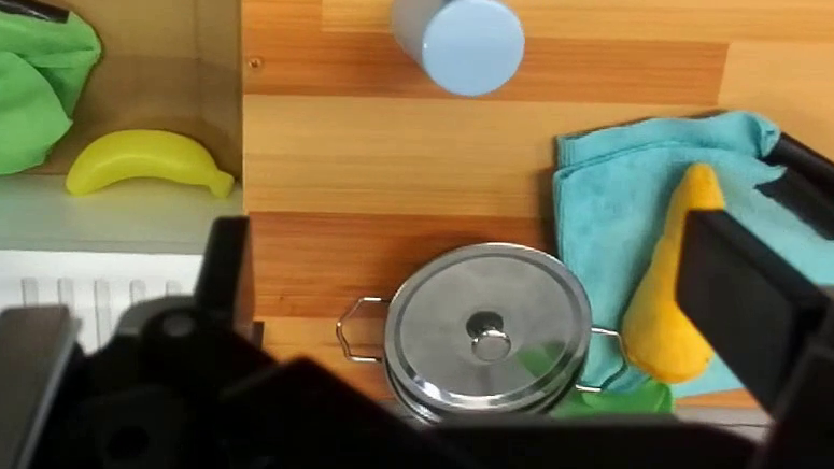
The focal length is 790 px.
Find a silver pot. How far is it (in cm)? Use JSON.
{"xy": [491, 320], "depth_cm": 40.0}
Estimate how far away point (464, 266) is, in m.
0.39
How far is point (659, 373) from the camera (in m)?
0.37
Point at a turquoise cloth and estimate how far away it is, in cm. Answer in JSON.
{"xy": [620, 164], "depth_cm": 37.4}
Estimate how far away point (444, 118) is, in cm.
37.5
